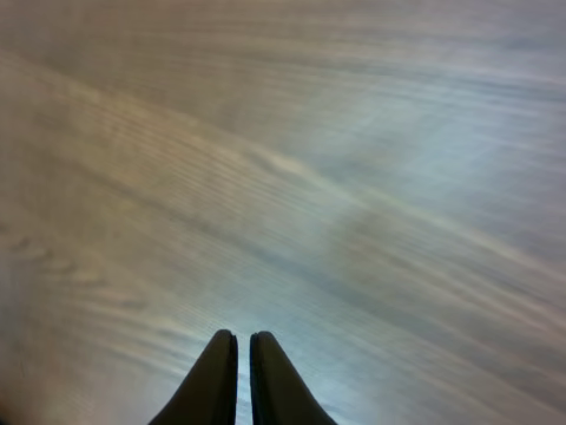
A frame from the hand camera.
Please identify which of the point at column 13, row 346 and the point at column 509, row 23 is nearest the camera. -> It's the point at column 509, row 23.
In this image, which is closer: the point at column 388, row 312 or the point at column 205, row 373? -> The point at column 205, row 373, it seems.
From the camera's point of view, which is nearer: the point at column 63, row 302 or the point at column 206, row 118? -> The point at column 206, row 118 is nearer.
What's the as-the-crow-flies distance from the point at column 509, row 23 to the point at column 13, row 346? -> 50.5 cm or so.
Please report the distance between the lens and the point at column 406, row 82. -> Its depth is about 26.6 cm.
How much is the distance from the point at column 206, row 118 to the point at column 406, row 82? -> They're about 14.7 cm apart.
